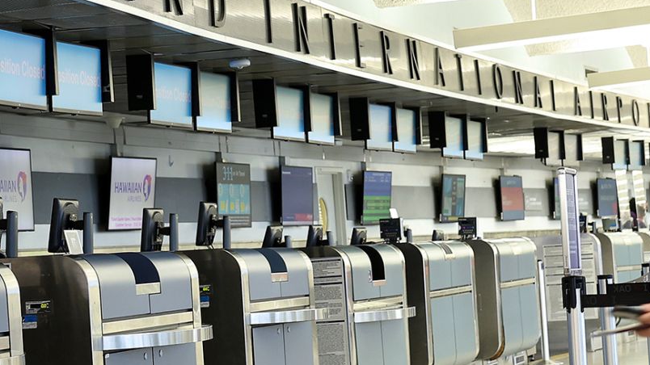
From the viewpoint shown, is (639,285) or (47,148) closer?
(639,285)

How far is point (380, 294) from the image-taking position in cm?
965

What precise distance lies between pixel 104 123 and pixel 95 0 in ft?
9.58

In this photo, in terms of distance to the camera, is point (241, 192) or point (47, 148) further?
point (241, 192)

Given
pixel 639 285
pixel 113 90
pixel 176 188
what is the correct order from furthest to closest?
pixel 176 188 → pixel 113 90 → pixel 639 285

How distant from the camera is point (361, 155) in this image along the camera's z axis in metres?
12.4

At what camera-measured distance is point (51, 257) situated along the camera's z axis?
6307 millimetres

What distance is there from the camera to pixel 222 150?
992cm

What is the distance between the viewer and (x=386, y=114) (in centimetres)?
1120

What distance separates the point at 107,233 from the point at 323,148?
3409 millimetres

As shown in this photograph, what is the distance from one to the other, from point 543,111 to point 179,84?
653 centimetres

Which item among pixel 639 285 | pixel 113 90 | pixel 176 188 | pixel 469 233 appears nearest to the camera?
pixel 639 285

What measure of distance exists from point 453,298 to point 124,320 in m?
5.32

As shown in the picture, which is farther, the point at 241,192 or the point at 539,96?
the point at 539,96

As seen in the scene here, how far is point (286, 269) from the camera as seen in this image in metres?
8.19

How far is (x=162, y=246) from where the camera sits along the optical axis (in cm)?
834

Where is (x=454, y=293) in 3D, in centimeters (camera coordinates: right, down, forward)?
(117, 100, 1126)

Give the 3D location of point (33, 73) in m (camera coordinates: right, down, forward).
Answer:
(-1.46, -0.55, 6.22)

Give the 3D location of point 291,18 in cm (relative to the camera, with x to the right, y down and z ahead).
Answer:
(-22, -106, 802)

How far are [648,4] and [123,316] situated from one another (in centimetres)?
801

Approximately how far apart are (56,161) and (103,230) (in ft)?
2.25

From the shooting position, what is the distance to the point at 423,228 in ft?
45.0

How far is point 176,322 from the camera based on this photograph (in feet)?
22.4
